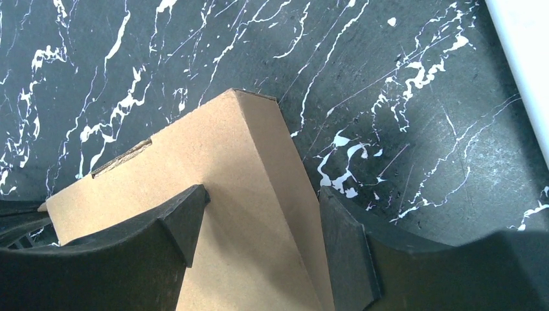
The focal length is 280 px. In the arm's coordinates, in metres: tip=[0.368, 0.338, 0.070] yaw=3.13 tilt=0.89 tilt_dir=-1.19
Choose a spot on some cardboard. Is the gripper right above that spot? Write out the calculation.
Cardboard: pixel (225, 148)
Going straight down, the gripper lands at: (260, 191)
Gap right in the image ~ -0.015 m
Gap up in the image ~ 0.023 m
Image right, in the arm's axes = (cos(yaw), sin(yaw)) = (cos(3.13), sin(3.13)) = (-1.000, 0.012)
Image up, in the arm's axes = (-sin(yaw), cos(yaw)) = (-0.012, -1.000)
Move = gap right * image right + gap up * image up = -0.015 * (-1.000, 0.012) + 0.023 * (-0.012, -1.000) = (0.015, -0.023) m
Goal = tip + move = (0.368, 0.338) + (0.015, -0.023) = (0.383, 0.315) m
Distance to move = sqrt(0.015**2 + (-0.023)**2) = 0.027 m
Lined up (within 0.02 m)? 0.027 >= 0.02, so no
